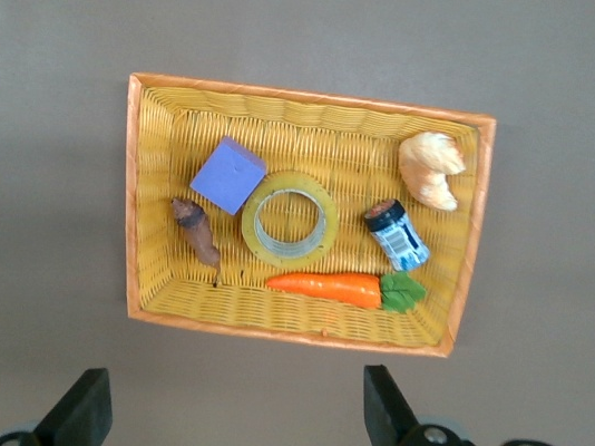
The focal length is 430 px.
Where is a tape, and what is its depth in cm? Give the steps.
Location: (270, 250)
Edges: (253, 192), (327, 251)
Apparent size = √((327 - 253)² + (251 - 192)²) = 95 px
Actual size ≈ 11.0 cm
Depth = focal length · actual size / apparent size = 430 · 11.0 / 95 = 49.8 cm
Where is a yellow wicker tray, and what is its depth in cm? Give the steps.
Location: (337, 138)
Edges: (126, 196), (479, 238)
Apparent size = √((479 - 126)² + (238 - 196)²) = 355 px
Actual size ≈ 39.7 cm
Depth = focal length · actual size / apparent size = 430 · 39.7 / 355 = 48.1 cm
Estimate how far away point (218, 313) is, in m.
0.527
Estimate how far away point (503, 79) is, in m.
0.503
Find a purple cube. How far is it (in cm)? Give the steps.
Location: (233, 170)
Edges: (207, 159), (251, 192)
Apparent size = √((251 - 207)² + (192 - 159)²) = 55 px
Actual size ≈ 5.9 cm
Depth = focal length · actual size / apparent size = 430 · 5.9 / 55 = 46.1 cm
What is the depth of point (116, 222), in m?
0.553
